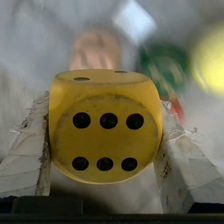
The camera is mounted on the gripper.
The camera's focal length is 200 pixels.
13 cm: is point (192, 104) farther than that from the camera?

Yes.

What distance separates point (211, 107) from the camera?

~29.6 cm.

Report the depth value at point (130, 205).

~48.3 cm.

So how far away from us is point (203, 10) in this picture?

~21.9 cm.

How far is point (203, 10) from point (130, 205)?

~42.2 cm.

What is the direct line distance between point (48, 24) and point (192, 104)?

~21.3 cm.

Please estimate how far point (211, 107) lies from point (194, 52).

~10.9 cm.

